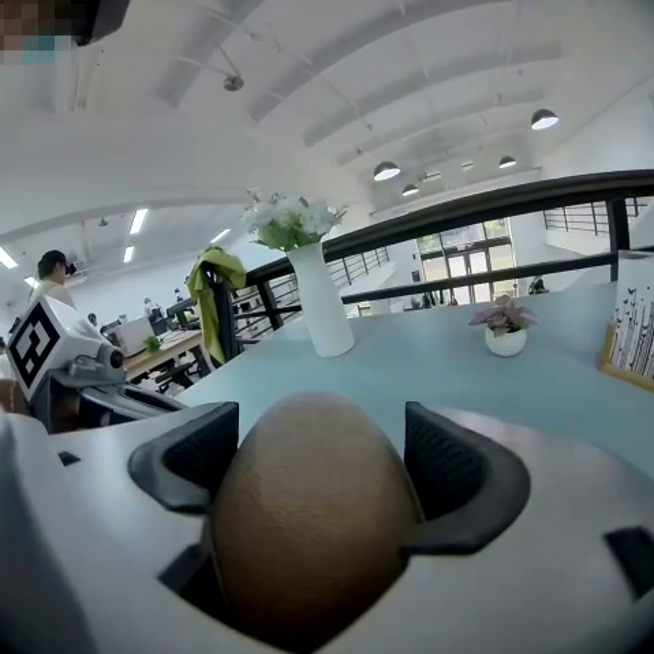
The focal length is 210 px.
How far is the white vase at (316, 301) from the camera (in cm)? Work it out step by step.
Physical span ≈ 7.9 cm
Endpoints: (302, 307), (338, 294)
Span in pixels = √((338 - 302)² + (307 - 294)²) = 38 px
Distance = focal length × physical span / span in pixels = 210 × 7.9 / 38 = 43.7 cm
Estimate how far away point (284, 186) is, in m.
3.44
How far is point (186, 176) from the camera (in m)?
2.03
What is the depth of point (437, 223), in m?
0.53
